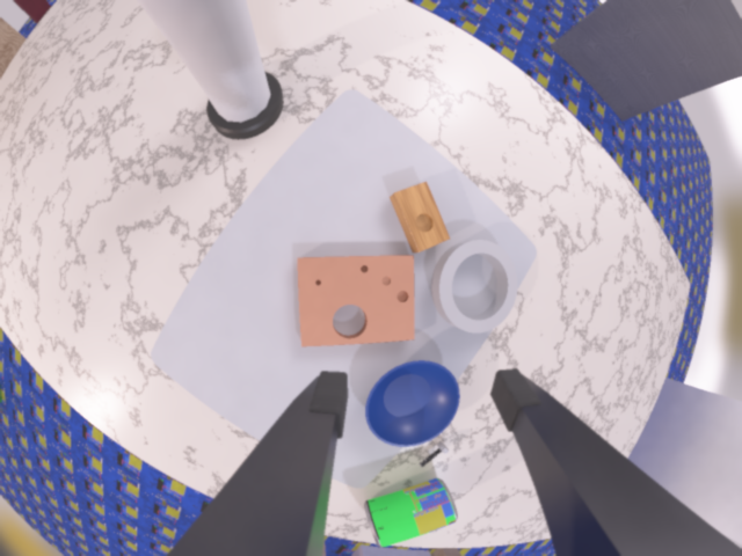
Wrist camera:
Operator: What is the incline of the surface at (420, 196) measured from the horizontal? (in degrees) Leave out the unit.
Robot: 0
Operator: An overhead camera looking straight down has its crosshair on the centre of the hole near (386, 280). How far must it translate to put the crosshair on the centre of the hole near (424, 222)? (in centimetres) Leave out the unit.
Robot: 7.3
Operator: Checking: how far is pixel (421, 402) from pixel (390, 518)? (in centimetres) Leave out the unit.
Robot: 15.8
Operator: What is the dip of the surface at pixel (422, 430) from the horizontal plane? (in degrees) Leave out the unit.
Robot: 54
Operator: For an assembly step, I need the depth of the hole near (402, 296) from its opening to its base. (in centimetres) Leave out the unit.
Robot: 0.6
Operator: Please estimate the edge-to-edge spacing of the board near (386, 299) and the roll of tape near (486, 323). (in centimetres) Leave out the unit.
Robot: 2.5
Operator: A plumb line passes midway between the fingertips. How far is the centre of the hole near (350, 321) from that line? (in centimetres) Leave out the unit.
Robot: 1.8
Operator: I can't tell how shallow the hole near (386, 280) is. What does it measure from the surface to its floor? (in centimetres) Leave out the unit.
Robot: 0.3
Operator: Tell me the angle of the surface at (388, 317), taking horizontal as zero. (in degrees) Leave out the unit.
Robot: 0
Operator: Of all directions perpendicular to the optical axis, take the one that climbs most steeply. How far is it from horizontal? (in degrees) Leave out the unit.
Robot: 10
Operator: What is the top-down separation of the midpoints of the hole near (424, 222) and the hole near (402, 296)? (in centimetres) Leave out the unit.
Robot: 8.1
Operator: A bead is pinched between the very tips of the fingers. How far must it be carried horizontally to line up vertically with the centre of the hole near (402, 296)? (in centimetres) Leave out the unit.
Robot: 5.3
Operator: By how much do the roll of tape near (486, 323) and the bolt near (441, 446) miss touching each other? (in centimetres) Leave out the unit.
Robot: 15.3
